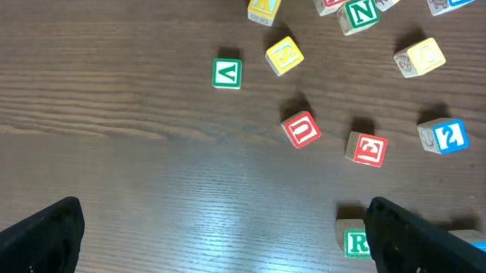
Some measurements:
Compute the norm of the vector from the green block seen at (228, 67) to the yellow-faced cube seen at (284, 56).
a: 20.6 centimetres b: 38.1 centimetres c: 11.2 centimetres d: 6.1 centimetres
d
Edge to edge, how wide is the green block seen at (228, 67)?
a: 1.0 centimetres b: 3.1 centimetres c: 2.1 centimetres d: 1.4 centimetres
b
At what distance from the camera does the yellow-faced cube seen at (284, 56) appear?
a: 6.5 centimetres b: 31.2 centimetres c: 18.5 centimetres d: 10.9 centimetres
b
If I'm looking through this camera, how far away is the green block seen at (228, 67)?
a: 62.7 centimetres b: 31.7 centimetres
b
How wide do my fingers need to spread to hold the yellow-faced cube seen at (284, 56)?
a: 3.3 centimetres b: 4.6 centimetres
a
